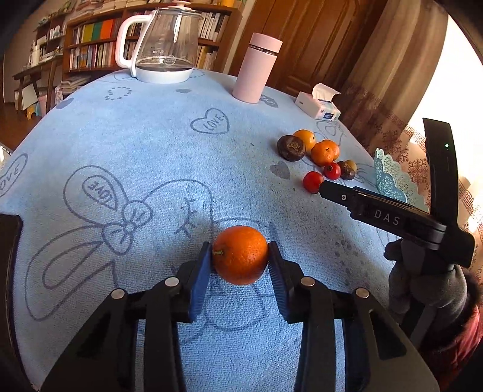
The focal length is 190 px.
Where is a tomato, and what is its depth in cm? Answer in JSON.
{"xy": [312, 181], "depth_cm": 21.9}
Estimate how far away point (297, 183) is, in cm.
23.2
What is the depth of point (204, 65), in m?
0.962
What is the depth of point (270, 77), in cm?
113.1
